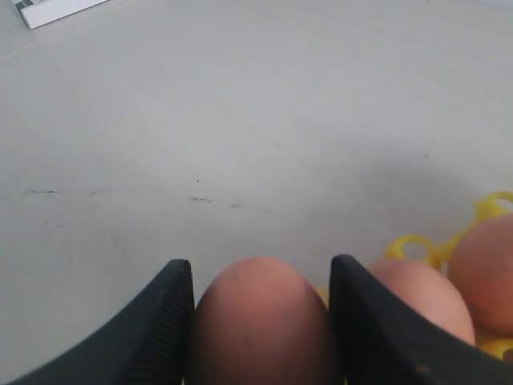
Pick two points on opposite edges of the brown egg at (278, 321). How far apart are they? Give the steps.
Physical span: about 3.7 cm
Endpoints: (194, 321), (329, 321)
Apparent span = 329 - 194 = 135 px
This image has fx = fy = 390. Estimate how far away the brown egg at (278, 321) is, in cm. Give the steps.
Depth = focal length * physical span / apparent span = 390 * 3.7 / 135 = 10.7 cm
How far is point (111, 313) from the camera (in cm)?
21.3
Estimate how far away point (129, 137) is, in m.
0.323
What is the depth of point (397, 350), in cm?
7.0
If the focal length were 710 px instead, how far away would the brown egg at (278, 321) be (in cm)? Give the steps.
Depth = focal length * physical span / apparent span = 710 * 3.7 / 135 = 19.5 cm
